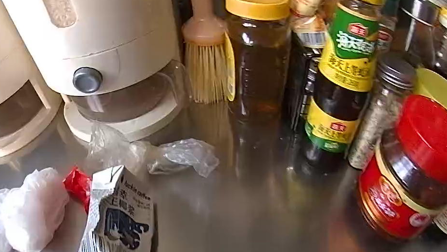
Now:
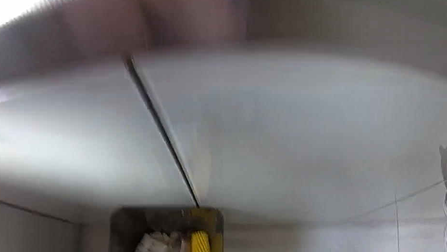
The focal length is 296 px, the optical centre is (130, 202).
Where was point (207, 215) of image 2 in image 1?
out of view
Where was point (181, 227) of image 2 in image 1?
out of view
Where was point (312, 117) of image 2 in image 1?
out of view
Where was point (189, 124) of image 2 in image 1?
out of view
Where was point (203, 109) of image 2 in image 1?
out of view
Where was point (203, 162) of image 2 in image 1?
out of view
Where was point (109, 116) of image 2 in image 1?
out of view
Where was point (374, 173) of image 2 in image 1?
out of view
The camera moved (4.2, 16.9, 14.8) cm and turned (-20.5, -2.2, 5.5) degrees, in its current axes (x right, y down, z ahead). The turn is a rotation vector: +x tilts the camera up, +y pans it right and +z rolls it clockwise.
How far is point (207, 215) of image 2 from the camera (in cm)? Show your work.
In image 1: out of view, so can't triangulate
Depth by eye ≈ 52.2 cm
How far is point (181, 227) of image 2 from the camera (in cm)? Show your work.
In image 1: out of view, so can't triangulate
Depth by eye ≈ 61.8 cm
